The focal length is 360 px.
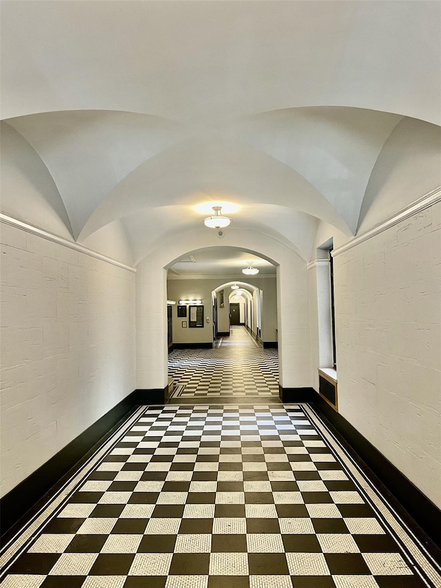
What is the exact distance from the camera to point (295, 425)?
5.68 m

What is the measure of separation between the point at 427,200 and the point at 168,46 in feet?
6.84

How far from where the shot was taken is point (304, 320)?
7.14 m

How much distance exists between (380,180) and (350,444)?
320cm

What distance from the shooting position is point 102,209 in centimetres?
429

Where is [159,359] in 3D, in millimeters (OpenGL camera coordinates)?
(-1198, -1286, -7160)

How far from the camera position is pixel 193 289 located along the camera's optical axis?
17375 mm

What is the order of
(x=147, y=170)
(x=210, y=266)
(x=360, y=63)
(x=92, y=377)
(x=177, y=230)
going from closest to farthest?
(x=360, y=63) < (x=147, y=170) < (x=92, y=377) < (x=177, y=230) < (x=210, y=266)

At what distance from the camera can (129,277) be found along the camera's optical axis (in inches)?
270

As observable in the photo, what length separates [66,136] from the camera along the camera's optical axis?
10.6ft

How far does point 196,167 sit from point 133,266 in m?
3.49

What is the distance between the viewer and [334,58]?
218 centimetres

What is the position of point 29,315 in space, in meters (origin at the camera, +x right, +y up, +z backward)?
(-1.76, -0.20, -3.35)

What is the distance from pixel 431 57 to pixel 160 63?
1564 mm

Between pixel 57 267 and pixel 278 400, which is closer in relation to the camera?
pixel 57 267

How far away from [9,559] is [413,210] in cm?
401

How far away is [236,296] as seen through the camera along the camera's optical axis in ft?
135

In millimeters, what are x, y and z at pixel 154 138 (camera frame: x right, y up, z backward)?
(-597, 1405, -3305)

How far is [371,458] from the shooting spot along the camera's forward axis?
3879 mm

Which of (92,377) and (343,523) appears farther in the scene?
(92,377)

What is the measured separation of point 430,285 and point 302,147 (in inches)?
67.7

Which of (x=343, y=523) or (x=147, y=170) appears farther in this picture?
(x=147, y=170)

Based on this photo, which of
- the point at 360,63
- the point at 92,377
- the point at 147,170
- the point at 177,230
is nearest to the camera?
the point at 360,63
